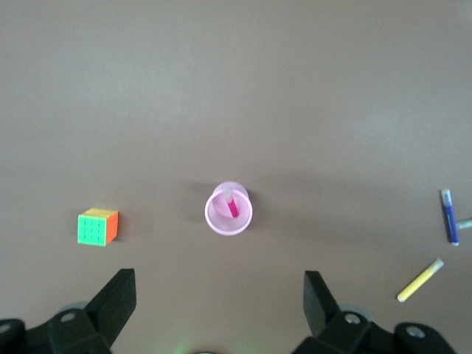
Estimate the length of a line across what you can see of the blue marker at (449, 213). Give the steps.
True size ≈ 13.0 cm
Opposite edges: (445, 189), (455, 244)
Apparent size = sqrt((455 - 445)^2 + (244 - 189)^2) = 56 px
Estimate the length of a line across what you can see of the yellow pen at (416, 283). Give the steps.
True size ≈ 13.3 cm
Opposite edges: (398, 300), (441, 261)
Apparent size = sqrt((441 - 398)^2 + (300 - 261)^2) = 58 px
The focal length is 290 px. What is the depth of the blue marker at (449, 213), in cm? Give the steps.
Depth = focal length * true size / apparent size = 290 * 13.0 / 56 = 67.3 cm
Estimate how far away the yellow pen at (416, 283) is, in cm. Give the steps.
Depth = focal length * true size / apparent size = 290 * 13.3 / 58 = 66.5 cm
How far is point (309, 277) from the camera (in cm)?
14.8
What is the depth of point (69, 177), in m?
0.63
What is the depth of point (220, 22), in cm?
57.7
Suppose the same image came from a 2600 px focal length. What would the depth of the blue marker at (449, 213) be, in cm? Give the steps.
Depth = focal length * true size / apparent size = 2600 * 13.0 / 56 = 603.6 cm
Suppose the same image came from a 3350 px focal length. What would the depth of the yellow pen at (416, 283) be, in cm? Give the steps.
Depth = focal length * true size / apparent size = 3350 * 13.3 / 58 = 768.2 cm
